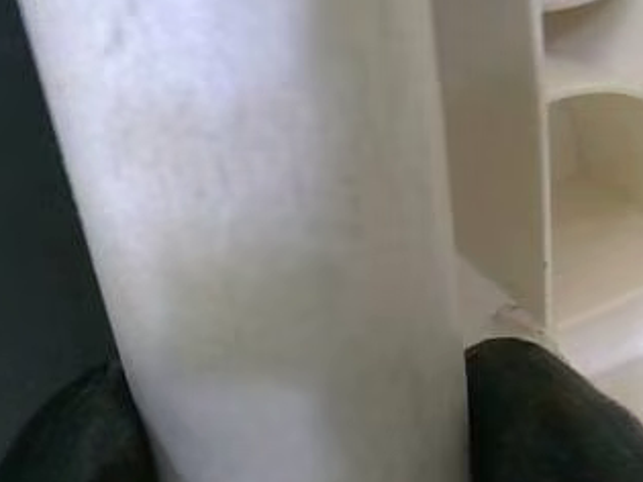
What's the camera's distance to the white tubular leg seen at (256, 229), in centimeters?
about 6.8 centimeters

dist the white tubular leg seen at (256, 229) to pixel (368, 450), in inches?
about 1.0 inches

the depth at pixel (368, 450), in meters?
about 0.077 meters

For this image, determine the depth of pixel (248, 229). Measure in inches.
about 2.7 inches

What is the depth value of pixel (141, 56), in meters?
about 0.064 meters

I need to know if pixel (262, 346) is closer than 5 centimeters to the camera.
no

